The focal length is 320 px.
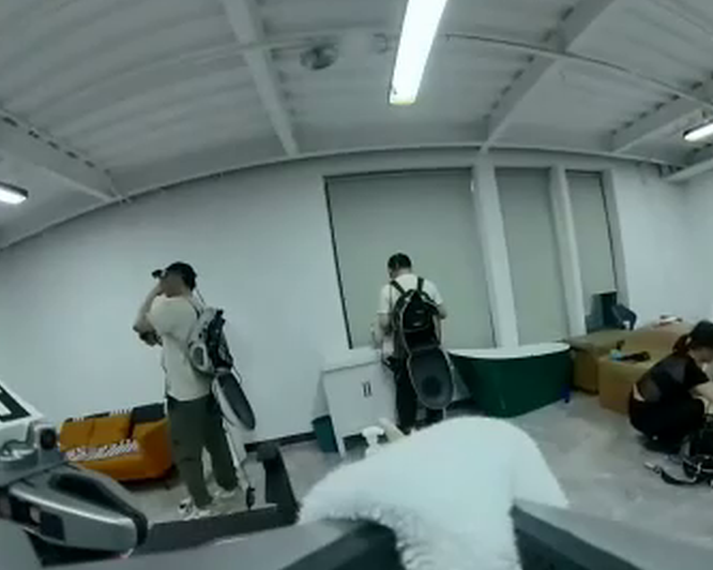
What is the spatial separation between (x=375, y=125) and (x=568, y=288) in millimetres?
2859

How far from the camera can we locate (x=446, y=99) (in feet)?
9.058

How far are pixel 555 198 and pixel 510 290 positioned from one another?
4.604ft

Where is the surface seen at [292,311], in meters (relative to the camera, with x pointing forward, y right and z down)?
(3.324, -0.641, 0.257)

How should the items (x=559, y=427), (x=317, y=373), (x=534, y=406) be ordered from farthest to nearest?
(x=317, y=373) > (x=534, y=406) > (x=559, y=427)

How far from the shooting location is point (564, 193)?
3.380 m

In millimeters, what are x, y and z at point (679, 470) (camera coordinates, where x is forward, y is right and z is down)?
(1034, 1781, 1025)

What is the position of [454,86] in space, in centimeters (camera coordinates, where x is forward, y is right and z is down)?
(255.6, 74.2, -173.2)

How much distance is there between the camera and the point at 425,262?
3.500 metres

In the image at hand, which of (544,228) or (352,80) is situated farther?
(544,228)

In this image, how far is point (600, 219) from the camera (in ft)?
11.535

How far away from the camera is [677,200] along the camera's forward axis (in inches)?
130.42

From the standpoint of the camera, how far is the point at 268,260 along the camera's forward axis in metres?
3.378

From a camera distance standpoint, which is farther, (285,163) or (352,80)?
(285,163)

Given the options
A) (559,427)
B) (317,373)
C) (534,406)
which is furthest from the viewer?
(317,373)

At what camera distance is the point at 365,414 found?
8.846ft

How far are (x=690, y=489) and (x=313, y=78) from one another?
365.4cm

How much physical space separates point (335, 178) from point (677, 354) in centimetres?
348.7

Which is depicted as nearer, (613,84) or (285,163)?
(613,84)

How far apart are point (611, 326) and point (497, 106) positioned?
3.111 meters

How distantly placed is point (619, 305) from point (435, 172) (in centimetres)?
282.1

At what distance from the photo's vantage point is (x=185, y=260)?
3.388 m

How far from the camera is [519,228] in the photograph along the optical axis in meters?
3.527
